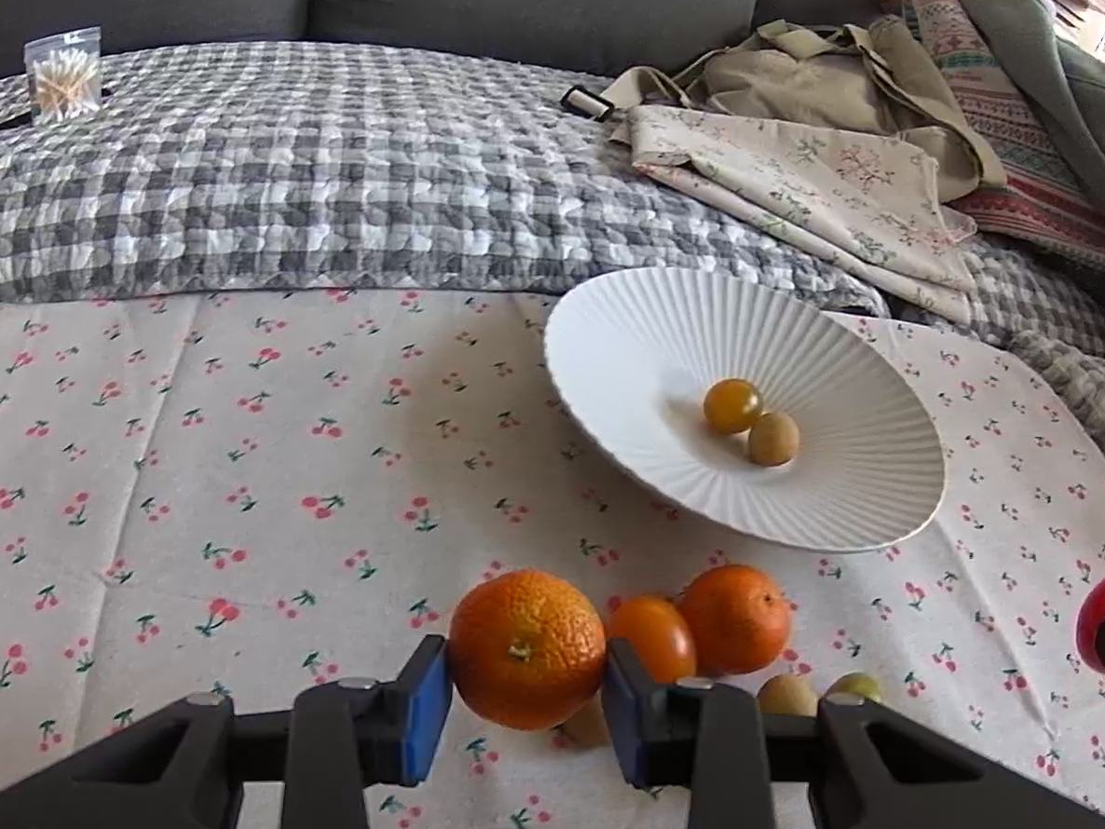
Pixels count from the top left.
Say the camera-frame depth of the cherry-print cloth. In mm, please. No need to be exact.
The depth is 264 mm.
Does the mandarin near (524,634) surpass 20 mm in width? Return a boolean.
True
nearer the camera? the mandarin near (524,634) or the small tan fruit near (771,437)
That's the mandarin.
